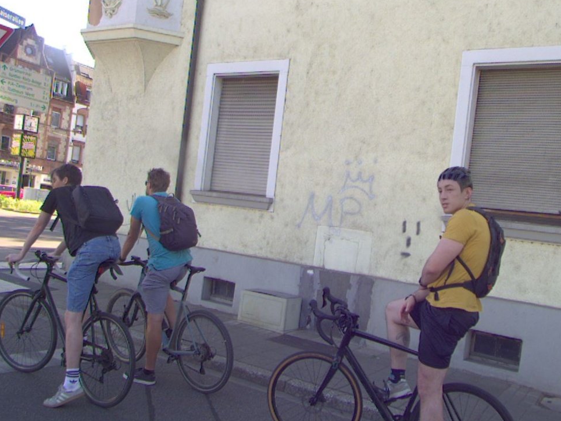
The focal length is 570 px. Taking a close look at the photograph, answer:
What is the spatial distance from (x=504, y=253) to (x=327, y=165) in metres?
4.42

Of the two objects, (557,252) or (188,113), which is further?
(188,113)

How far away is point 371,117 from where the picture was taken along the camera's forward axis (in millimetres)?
7405

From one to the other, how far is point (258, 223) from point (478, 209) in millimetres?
5001

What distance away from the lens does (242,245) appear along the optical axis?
331 inches

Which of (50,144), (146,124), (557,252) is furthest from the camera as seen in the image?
(50,144)

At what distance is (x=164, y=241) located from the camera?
16.6 ft

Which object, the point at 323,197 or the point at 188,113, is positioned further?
the point at 188,113

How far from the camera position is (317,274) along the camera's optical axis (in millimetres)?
7620

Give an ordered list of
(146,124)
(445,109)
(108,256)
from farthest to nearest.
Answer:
1. (146,124)
2. (445,109)
3. (108,256)

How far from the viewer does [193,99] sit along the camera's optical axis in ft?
30.0

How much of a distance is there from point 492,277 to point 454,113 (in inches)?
149

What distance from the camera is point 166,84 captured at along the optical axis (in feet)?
31.3

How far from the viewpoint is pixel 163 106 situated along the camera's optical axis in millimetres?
9524

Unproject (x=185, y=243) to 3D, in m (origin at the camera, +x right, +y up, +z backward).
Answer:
(-0.81, -0.28, -5.00)

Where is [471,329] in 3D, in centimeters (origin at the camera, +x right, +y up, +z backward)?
(113, -67, -331)

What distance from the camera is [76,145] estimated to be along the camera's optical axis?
68595 millimetres

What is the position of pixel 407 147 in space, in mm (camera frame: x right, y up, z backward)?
(1582, 751, -7102)

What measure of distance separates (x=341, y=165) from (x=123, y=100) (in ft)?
14.7

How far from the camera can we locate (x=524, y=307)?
20.0ft

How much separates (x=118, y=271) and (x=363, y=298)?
3600 millimetres

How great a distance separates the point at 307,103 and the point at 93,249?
437 cm

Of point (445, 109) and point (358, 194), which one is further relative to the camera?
point (358, 194)
